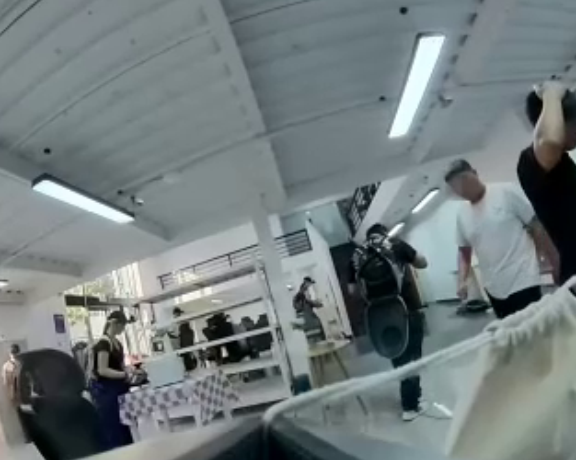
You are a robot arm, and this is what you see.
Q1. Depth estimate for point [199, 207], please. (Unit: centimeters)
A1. 375.4

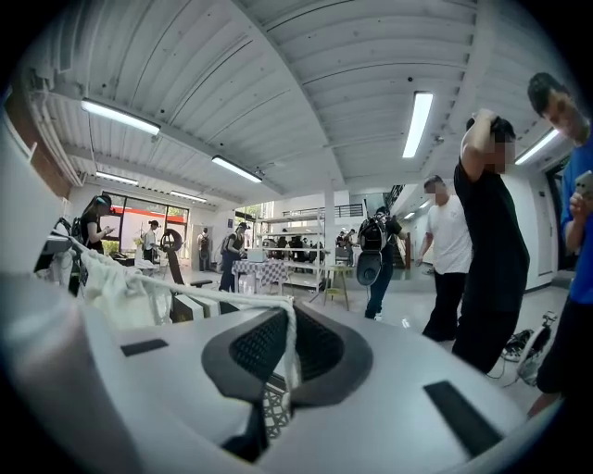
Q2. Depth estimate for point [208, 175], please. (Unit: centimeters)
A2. 315.8

